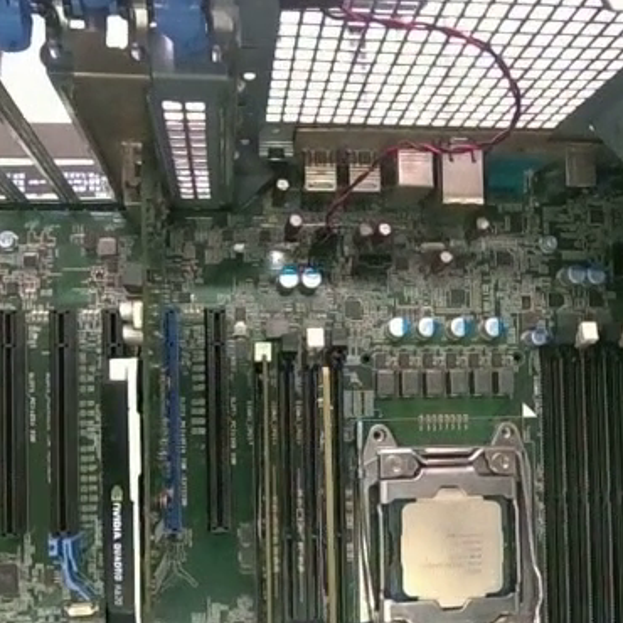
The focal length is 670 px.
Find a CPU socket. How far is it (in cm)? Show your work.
Position in the image: (453, 548)
Edges: (361, 544), (534, 541)
Apparent span = √((534 − 361)² + (544 − 541)²) = 173 px
Physical span ≈ 7.5 cm
Distance = focal length × physical span / apparent span = 670 × 7.5 / 173 = 29.0 cm
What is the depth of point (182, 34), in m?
0.160
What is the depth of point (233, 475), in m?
0.274
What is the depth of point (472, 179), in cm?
25.9
